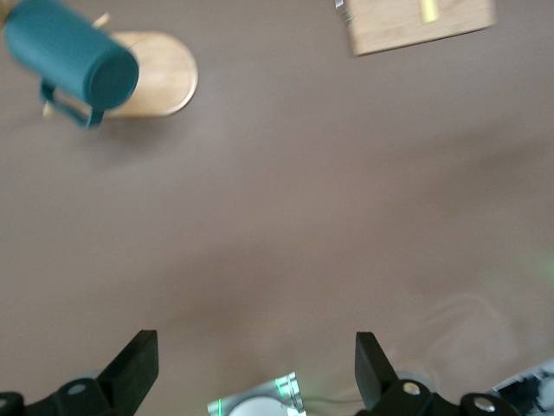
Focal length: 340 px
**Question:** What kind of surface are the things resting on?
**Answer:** They are on a smooth, plain brownish-grey surface.

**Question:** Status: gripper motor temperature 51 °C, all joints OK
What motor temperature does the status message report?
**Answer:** 51 °C

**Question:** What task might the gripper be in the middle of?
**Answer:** Unclear, perhaps moving a mug

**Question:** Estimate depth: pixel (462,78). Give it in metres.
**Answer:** 0.736m from the camera.

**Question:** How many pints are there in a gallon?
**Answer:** 8 pints

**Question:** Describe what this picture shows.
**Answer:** A robot gripper's two black fingers reach over a brownish-grey surface, with a teal mug by a rounded wooden piece at the upper left and a wooden board at the upper right.

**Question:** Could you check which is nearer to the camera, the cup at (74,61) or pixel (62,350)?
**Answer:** The cup at (74,61), by the look of it.

